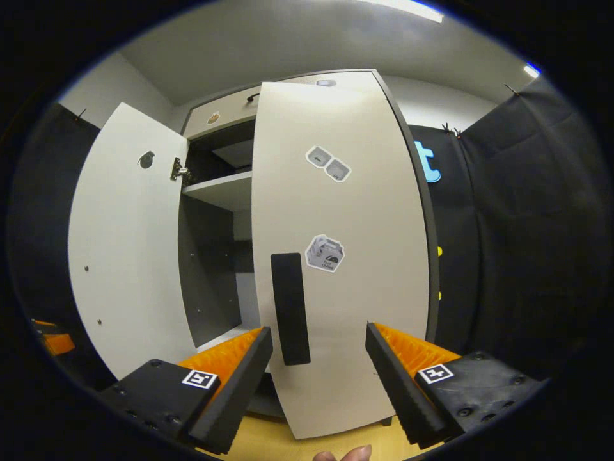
Tell me if the black handle at (290, 307) is farther away than the metal hinge at (178, 169).

No

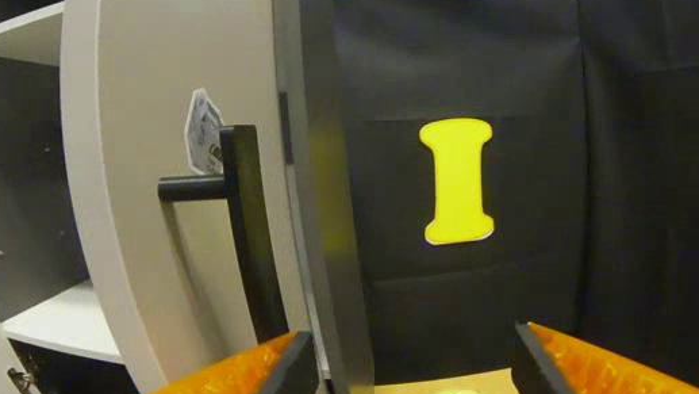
Tell me if the spot at pixel (139, 39) is farther away than the spot at pixel (584, 106).

No

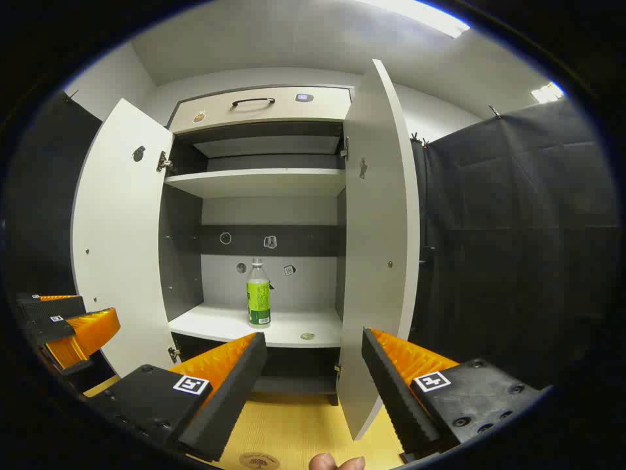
Tell me if the spot at pixel (190, 215) is farther away than the bottle at (258, 293).

Yes

